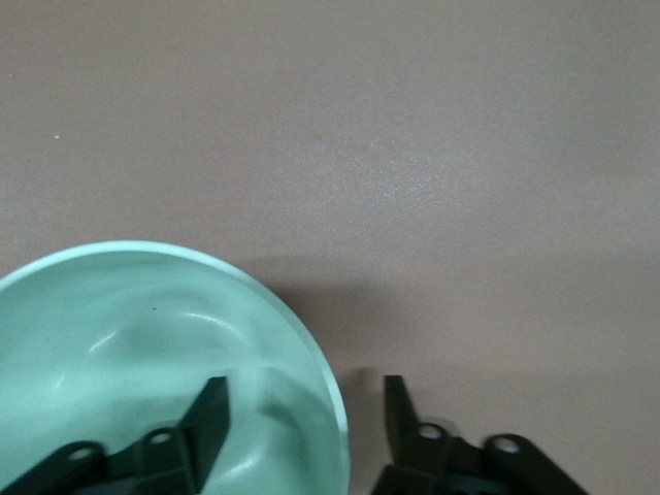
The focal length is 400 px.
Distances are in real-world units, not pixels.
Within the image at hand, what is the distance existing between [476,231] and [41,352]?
0.171m

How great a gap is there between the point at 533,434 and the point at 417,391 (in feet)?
0.173

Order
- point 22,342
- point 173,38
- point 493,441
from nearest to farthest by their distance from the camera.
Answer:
point 493,441
point 22,342
point 173,38

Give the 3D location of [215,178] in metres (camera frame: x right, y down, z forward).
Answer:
(-0.048, -0.028, 0.161)

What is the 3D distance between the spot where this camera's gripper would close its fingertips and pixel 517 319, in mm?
92

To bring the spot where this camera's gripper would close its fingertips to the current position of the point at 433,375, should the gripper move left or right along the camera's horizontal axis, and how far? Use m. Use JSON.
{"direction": "right", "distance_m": 0.052}

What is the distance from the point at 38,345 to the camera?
140mm

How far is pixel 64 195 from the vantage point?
0.522 ft

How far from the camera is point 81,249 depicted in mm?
115

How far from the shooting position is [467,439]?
16.8 centimetres

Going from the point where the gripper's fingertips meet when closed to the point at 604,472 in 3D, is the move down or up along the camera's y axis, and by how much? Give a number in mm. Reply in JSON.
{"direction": "down", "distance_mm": 34}

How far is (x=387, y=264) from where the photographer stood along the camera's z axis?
16.3 centimetres

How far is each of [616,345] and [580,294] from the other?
0.027 m

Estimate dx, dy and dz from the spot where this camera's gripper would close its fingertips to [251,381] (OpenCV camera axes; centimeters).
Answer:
(-2.2, -0.6, -0.2)

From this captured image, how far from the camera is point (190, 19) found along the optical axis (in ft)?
0.521

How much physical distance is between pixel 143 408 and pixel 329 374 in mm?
84

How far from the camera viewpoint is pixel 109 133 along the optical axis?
0.520ft

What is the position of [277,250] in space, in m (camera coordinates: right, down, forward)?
(-0.022, 0.000, 0.163)

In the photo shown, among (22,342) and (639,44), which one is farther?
(639,44)

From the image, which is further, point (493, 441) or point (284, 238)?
point (284, 238)

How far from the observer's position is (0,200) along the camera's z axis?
0.159 m

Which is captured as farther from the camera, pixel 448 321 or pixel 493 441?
pixel 448 321

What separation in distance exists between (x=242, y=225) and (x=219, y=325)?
1.63 inches

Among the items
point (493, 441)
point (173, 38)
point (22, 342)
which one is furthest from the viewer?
point (173, 38)

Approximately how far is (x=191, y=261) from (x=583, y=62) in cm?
17.6

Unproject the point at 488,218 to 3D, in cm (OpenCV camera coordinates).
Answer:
(6.4, -1.3, 16.4)

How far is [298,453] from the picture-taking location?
0.157 m
